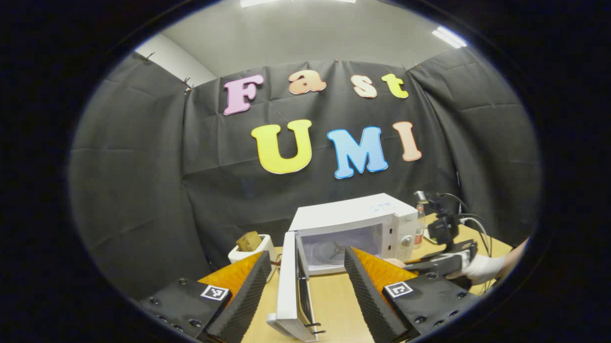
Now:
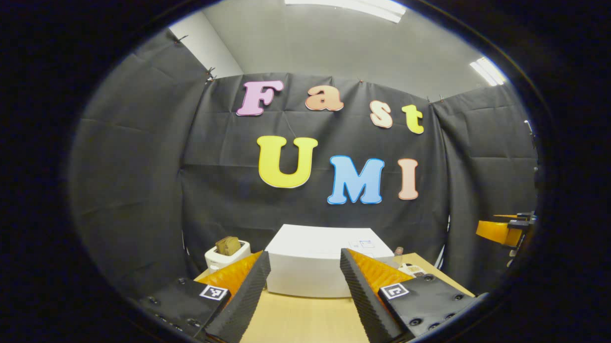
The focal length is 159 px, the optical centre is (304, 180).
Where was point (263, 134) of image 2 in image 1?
[256, 126]
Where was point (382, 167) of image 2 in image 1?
[379, 133]
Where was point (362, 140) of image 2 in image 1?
[353, 112]
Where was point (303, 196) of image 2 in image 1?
[310, 177]
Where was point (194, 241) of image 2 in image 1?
[213, 248]
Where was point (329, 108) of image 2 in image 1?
[313, 89]
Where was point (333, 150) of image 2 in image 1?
[327, 126]
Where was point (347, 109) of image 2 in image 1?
[331, 87]
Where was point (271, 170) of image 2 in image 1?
[273, 158]
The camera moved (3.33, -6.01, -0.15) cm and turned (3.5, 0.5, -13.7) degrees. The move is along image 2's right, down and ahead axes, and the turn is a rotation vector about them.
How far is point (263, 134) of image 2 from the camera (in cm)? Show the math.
Match in image 1: (256, 126)
Lens distortion: too large to triangulate
Depth by eye ~ 90.0 cm
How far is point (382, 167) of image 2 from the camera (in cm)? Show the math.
Match in image 1: (379, 133)
Lens distortion: too large to triangulate
Depth by eye ~ 94.2 cm
